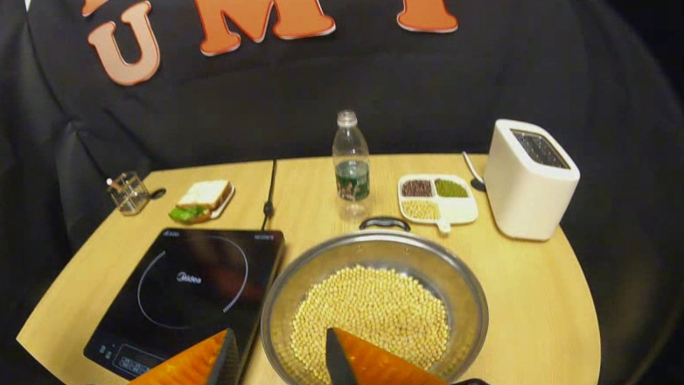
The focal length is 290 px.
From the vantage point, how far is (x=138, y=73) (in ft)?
2.035

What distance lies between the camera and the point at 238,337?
276 mm

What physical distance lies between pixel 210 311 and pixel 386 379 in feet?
0.978

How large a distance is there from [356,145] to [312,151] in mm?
414

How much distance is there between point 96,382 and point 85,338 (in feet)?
0.384

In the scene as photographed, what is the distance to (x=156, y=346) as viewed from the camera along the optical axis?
25.4 centimetres

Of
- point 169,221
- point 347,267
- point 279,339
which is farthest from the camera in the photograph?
point 169,221

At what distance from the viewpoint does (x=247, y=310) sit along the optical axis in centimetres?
31.0

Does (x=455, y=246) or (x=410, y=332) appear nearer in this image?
(x=410, y=332)

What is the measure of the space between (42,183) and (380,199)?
116.8 centimetres

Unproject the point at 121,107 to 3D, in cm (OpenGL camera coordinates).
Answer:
(-65.3, 34.2, -67.3)

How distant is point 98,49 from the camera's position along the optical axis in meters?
0.526

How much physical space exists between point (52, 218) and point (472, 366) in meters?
1.330

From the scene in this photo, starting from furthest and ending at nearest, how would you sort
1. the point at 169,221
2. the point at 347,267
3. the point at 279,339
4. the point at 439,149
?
1. the point at 439,149
2. the point at 169,221
3. the point at 347,267
4. the point at 279,339

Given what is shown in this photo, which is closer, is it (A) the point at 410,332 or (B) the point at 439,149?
(A) the point at 410,332

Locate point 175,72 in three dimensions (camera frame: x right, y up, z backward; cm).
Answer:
(-42.3, 40.2, -63.9)

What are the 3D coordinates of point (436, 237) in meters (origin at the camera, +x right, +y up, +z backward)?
(0.173, -0.083, -0.492)

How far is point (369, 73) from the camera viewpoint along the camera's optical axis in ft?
2.209

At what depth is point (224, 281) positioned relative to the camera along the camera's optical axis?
351 millimetres

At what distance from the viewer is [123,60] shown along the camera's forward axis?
58.2cm

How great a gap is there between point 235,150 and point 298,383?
746 millimetres

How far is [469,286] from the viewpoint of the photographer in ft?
1.067
